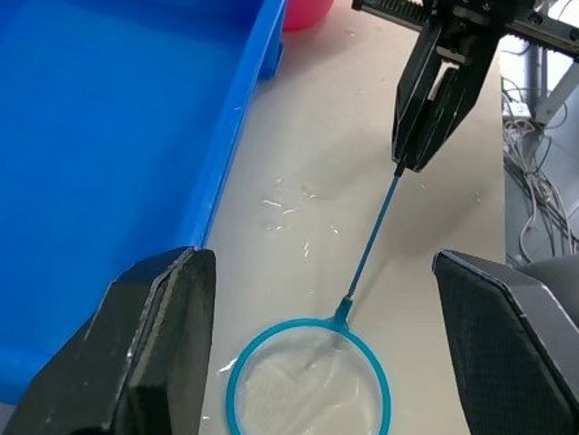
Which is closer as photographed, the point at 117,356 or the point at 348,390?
the point at 117,356

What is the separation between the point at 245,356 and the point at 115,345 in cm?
13.6

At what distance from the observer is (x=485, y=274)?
0.078 meters

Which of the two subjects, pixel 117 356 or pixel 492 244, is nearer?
pixel 117 356

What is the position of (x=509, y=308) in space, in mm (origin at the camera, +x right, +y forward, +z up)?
(30, 68, -12)

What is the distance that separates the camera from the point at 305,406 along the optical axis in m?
0.182

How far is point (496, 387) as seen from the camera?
0.226 ft

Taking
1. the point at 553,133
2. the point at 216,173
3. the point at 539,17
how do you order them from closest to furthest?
the point at 216,173, the point at 539,17, the point at 553,133

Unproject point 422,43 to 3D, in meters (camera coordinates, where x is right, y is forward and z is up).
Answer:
(0.060, 0.230, 0.078)

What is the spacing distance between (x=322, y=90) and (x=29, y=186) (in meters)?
0.167

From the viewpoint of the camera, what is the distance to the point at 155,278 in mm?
73

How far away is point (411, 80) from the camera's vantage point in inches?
9.00

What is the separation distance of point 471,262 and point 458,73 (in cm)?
15.8

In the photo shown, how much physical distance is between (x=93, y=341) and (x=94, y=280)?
5.68 inches

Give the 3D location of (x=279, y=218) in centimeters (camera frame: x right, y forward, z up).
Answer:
(-0.5, 23.7, -0.1)

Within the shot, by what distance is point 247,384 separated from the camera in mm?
186

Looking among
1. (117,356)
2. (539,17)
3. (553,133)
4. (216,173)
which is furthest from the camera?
(553,133)

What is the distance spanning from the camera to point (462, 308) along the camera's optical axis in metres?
0.084

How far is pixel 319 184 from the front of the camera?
0.837 ft

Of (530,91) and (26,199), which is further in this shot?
(530,91)

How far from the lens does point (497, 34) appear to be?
0.222m

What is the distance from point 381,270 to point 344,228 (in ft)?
0.089
